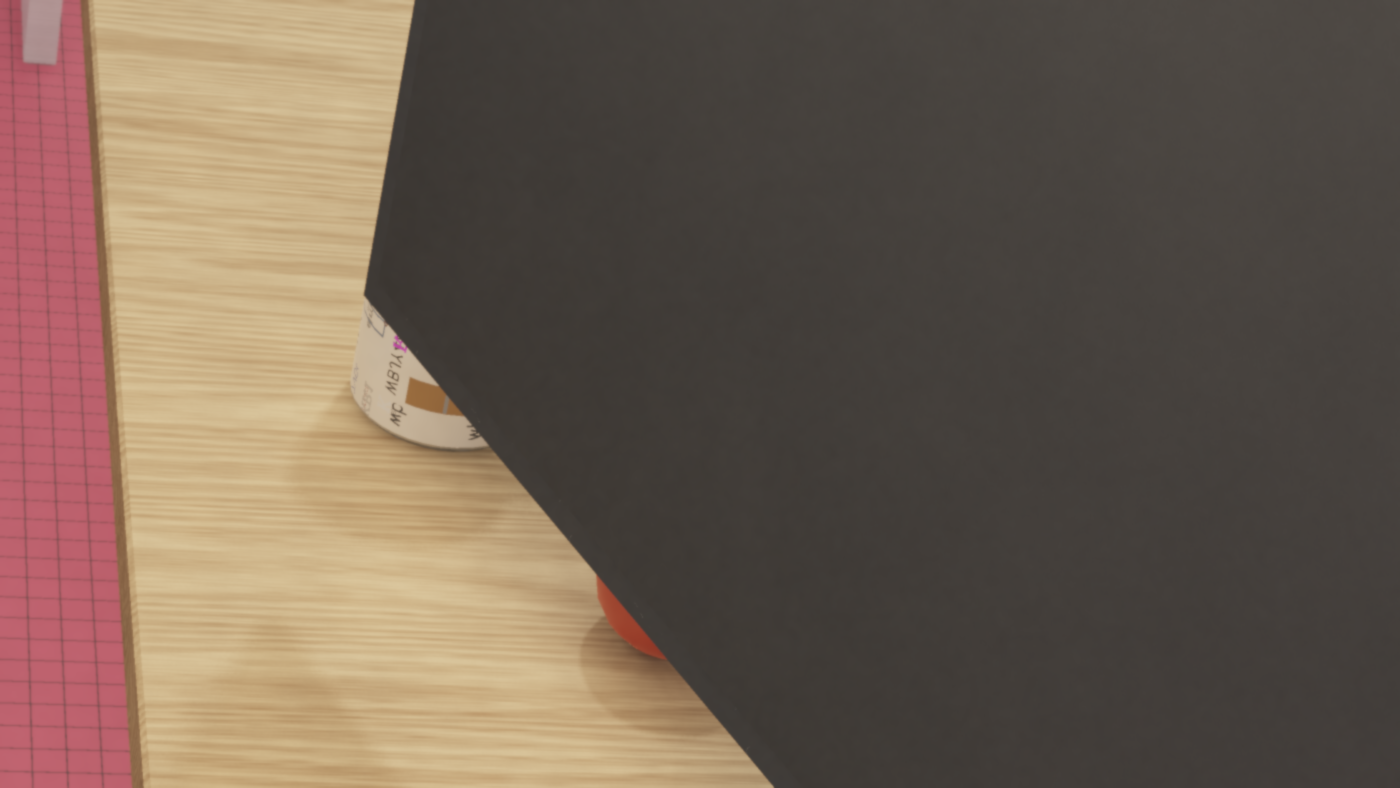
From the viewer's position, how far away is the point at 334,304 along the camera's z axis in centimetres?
129.2

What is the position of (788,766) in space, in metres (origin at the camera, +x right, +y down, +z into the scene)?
(0.026, 0.111, 0.928)

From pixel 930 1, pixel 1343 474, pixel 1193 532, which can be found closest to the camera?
pixel 1343 474

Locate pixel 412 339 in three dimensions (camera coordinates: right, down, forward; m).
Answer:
(-0.101, -0.019, 1.088)

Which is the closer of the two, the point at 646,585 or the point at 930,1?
the point at 930,1

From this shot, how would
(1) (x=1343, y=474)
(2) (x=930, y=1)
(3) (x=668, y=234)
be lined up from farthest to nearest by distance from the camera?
(3) (x=668, y=234), (2) (x=930, y=1), (1) (x=1343, y=474)

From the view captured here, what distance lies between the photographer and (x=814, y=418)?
888mm

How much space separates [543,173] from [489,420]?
0.327ft

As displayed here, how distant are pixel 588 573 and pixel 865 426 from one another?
0.326 metres

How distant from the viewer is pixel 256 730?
1.064m

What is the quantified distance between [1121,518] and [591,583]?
0.418 m

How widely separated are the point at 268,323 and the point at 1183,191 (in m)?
0.602

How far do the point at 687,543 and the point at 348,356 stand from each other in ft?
1.123

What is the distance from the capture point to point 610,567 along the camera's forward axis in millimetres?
998

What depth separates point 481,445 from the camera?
4.006 feet

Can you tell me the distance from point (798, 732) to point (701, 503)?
77 mm

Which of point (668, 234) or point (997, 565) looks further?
point (668, 234)

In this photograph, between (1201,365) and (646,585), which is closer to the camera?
(1201,365)

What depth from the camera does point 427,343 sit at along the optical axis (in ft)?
3.540

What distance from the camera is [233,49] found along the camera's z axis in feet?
4.767

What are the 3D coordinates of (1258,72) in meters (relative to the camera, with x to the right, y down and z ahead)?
(0.129, -0.074, 0.717)

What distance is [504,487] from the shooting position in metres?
1.210

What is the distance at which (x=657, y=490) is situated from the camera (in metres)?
0.966
